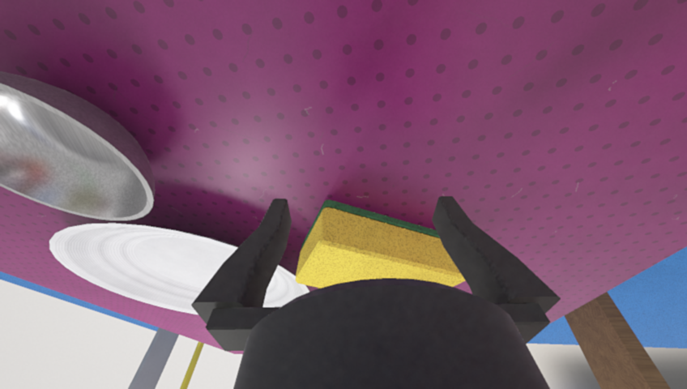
(1) Does the sponge at pixel column 370, row 250 lie beyond 10cm of the camera?
Solution: yes
(2) How much distance separates the camera from the bowl at pixel column 70, row 154 in cm?
Solution: Approximately 14.3cm.
(3) how far away is the plate at pixel column 155, row 263 from the bowl at pixel column 70, row 154
I need it in cm.
Solution: Around 15.7cm.
(4) Could you tell me how far apart the spot at column 347, row 94 and the sponge at pixel column 370, row 250 really are in cm?
Solution: Roughly 9.3cm in a straight line.
(5) Say which is nearer to the lens: the plate at pixel column 155, row 263 or the spot at column 640, row 63.
Solution: The spot at column 640, row 63 is closest.
(6) how far away is the spot at column 603, row 39 from the camera in this shot
I need it in cm.
Solution: Maybe 8.9cm.
